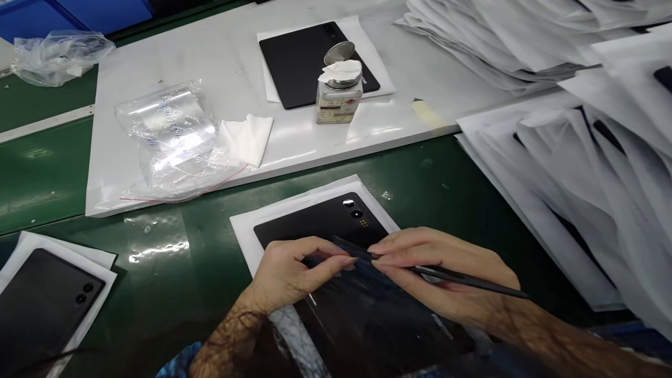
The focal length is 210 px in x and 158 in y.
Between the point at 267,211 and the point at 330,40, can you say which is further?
the point at 330,40

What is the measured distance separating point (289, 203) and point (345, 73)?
0.222 meters

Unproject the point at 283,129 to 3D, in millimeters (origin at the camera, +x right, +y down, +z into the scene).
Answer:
(-80, -125, 320)

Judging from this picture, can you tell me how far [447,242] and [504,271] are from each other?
0.114 ft

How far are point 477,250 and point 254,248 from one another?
8.87 inches

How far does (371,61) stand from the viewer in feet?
1.173

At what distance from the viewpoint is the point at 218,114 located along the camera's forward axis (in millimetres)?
306

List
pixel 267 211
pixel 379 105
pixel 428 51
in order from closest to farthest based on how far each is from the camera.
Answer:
pixel 267 211 → pixel 379 105 → pixel 428 51

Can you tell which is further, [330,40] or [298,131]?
[330,40]

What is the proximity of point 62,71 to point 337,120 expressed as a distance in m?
0.696

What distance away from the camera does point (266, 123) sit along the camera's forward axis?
31.2 cm

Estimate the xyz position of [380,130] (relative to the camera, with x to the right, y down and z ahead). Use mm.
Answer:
(61, -112, 334)

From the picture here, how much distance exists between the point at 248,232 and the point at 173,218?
5.37 inches

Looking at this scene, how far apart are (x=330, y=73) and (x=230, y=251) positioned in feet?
1.109

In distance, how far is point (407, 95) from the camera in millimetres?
357

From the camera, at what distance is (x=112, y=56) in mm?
319

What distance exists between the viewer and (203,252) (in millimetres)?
294

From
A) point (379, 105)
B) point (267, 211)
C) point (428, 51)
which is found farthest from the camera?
point (428, 51)

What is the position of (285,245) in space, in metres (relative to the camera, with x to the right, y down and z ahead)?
(-0.054, 0.079, 0.233)

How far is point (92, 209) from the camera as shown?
24.2 cm

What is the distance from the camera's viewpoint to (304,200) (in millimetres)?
313

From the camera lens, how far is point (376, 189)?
0.363 meters

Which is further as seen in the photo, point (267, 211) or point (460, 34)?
point (460, 34)
